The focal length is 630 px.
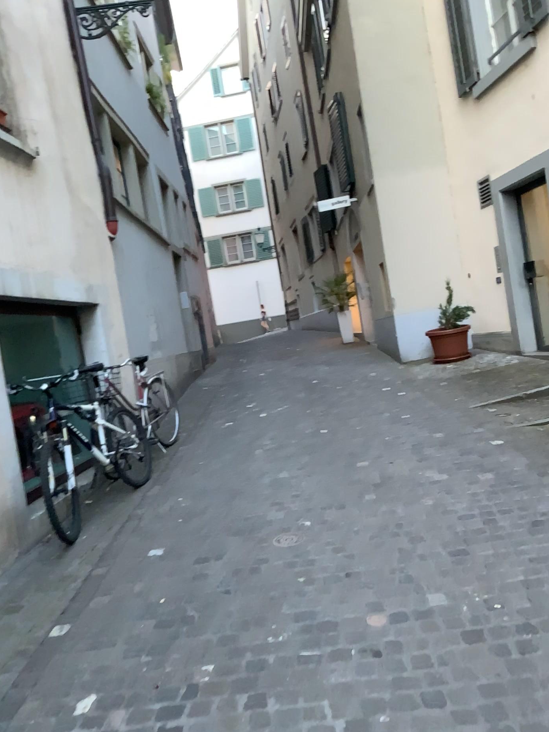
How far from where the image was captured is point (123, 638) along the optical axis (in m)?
2.73

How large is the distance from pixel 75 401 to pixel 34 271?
1.00 meters

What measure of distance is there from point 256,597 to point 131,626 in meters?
0.56

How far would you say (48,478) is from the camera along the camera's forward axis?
151 inches

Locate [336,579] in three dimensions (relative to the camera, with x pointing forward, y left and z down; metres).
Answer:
(2.97, -0.29, 1.00)

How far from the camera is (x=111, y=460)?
4.81 metres

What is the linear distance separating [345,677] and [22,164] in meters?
3.94

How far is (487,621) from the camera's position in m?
2.46

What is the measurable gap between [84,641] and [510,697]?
5.71 ft

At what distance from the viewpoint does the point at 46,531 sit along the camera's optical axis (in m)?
4.01

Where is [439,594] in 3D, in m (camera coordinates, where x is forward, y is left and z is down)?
(2.71, -0.71, 0.97)

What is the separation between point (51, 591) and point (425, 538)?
1.95 meters

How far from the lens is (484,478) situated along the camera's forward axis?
13.1ft

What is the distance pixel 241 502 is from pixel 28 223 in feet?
8.09

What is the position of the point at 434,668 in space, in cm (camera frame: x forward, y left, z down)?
(223, -56, 106)

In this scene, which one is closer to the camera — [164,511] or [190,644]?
[190,644]

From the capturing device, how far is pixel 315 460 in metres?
4.95

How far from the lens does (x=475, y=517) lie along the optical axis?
343cm

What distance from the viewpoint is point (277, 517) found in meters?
3.87
